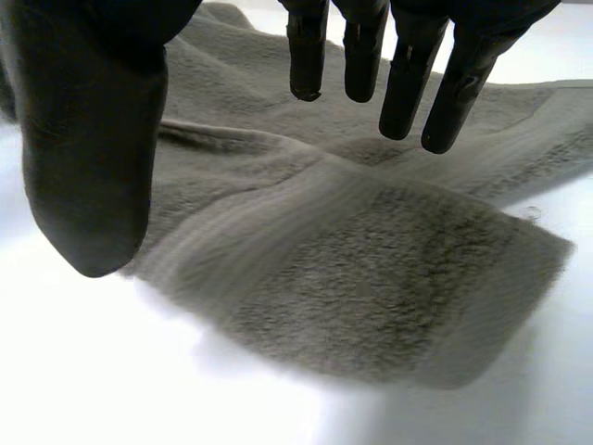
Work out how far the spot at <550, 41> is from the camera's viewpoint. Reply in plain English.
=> Looking through the camera, the spot at <550, 41> is about 0.409 metres away.
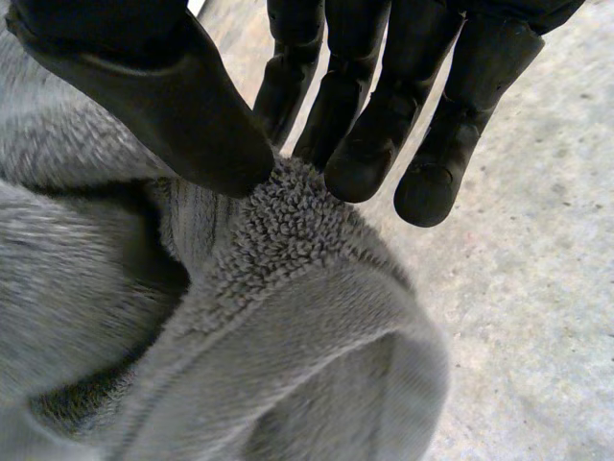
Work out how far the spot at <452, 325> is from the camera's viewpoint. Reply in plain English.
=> Looking through the camera, the spot at <452, 325> is about 0.514 metres away.
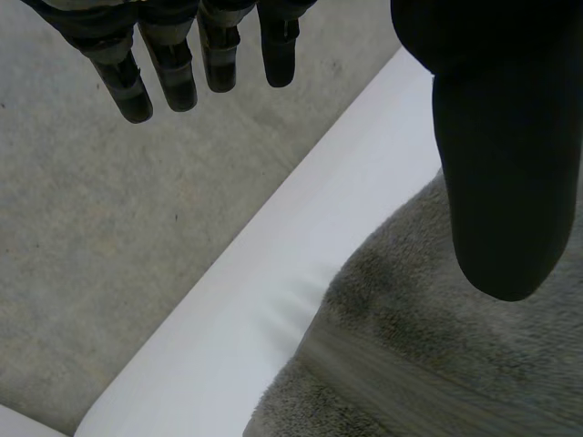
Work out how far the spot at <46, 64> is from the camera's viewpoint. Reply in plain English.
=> Looking through the camera, the spot at <46, 64> is about 0.500 metres away.
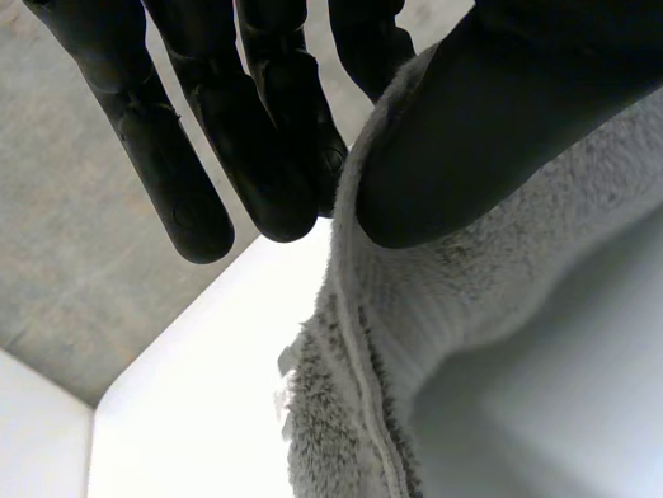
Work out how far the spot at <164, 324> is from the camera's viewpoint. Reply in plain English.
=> Looking through the camera, the spot at <164, 324> is about 0.736 metres away.
